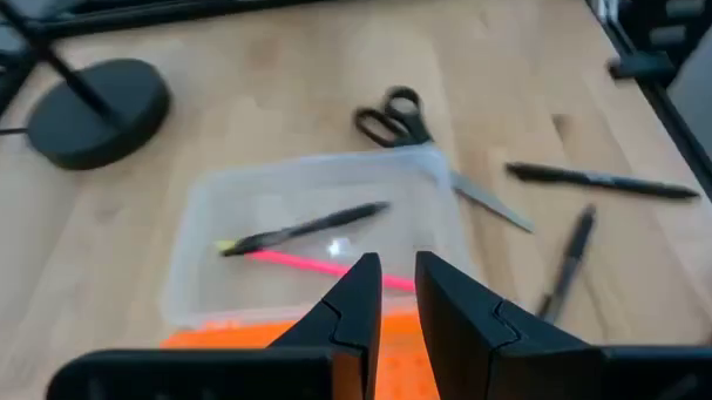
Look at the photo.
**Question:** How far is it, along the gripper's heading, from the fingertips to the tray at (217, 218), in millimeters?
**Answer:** 220 mm along the approach axis.

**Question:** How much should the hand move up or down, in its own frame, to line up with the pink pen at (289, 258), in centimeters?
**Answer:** Shift 9.6 cm down.

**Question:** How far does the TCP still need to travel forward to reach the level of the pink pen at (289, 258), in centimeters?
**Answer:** About 17.6 cm along the axis.

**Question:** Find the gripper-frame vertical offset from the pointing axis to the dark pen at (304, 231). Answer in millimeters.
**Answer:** The gripper should go 82 mm down.

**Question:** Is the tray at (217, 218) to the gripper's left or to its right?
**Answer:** Left, I think.

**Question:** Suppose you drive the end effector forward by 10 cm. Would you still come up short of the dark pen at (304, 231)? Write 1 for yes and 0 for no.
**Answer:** 1

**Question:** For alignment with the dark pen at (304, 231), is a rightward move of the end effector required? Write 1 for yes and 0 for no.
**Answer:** 0

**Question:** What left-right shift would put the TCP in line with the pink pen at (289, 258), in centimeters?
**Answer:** Estimate: 6.8 cm left.

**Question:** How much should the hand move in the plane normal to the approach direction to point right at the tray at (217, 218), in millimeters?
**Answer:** The gripper should go 140 mm left and 80 mm down.

